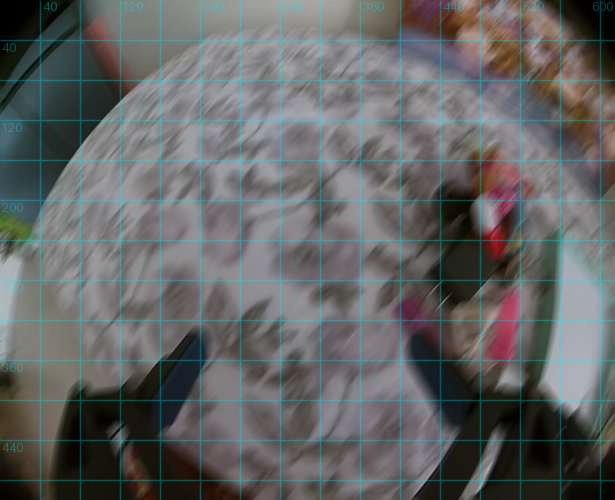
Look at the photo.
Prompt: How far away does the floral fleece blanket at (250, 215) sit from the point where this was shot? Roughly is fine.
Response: Measured from the camera, the floral fleece blanket at (250, 215) is 8 inches away.

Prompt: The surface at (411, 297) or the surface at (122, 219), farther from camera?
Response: Looking at the surface at (411, 297) and the surface at (122, 219), the one further back is the surface at (122, 219).

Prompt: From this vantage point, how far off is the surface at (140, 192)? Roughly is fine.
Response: The distance between the lens and the surface at (140, 192) is 8 inches.

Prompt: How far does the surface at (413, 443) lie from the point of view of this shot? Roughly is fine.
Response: As far as I can tell, the surface at (413, 443) is 5 inches from the camera.

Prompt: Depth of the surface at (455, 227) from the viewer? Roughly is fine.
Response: From the lens, the surface at (455, 227) is about 7 inches away.

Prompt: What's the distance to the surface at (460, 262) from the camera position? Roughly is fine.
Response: The z-distance from the camera to the surface at (460, 262) is 6 inches.

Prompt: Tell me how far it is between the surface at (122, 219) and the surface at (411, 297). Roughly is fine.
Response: The surface at (411, 297) lies at a distance from the surface at (122, 219) of about 12 inches.

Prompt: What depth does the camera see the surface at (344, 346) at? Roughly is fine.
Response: Looking through the camera, the surface at (344, 346) is about 6 inches away.

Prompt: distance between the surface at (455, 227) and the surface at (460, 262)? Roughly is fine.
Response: The 3D distance between the surface at (455, 227) and the surface at (460, 262) comes to 2 inches.

